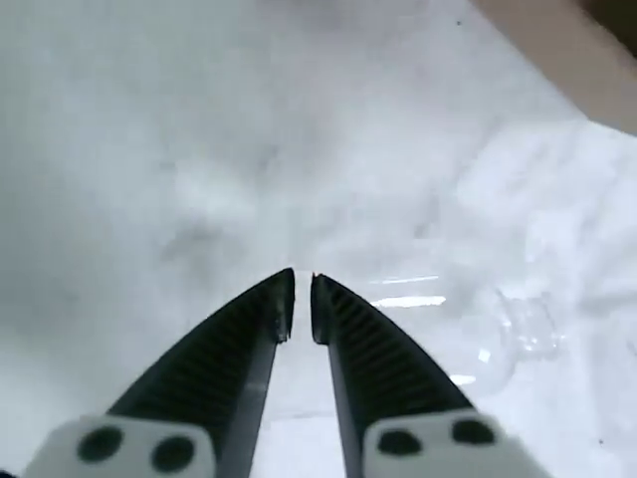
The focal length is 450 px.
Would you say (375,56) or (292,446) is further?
(292,446)

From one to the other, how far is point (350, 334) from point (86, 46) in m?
0.109

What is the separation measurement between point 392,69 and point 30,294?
144mm

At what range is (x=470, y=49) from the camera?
130mm

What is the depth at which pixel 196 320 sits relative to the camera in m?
0.163

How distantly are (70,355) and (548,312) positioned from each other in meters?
0.176

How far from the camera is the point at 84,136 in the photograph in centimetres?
13.7

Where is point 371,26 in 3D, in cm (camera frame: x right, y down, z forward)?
(1.2, -6.0, 12.8)

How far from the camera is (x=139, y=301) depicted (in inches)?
6.28

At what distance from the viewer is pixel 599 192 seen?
0.480 feet

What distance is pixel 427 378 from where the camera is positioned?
93 millimetres

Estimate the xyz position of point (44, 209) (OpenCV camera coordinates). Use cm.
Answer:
(-9.2, -1.0, 14.6)

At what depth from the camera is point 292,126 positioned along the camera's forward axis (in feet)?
0.451

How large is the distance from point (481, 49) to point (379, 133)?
0.037m

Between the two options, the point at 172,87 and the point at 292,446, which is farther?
the point at 292,446

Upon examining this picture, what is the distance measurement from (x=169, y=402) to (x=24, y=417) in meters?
0.136

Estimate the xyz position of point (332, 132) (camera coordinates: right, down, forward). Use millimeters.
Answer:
(2, -33, 138)

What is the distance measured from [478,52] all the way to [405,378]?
9.5 centimetres

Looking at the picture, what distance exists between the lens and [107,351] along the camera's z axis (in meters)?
0.167

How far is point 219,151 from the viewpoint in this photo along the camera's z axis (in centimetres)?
14.0
